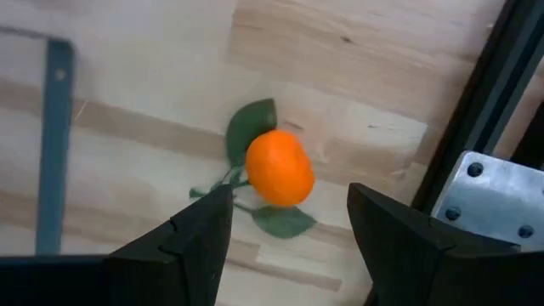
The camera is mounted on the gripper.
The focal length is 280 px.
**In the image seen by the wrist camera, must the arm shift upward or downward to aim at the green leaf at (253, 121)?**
up

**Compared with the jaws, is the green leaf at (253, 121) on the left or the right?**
left

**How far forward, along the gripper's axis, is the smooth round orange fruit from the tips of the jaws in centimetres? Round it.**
4 cm

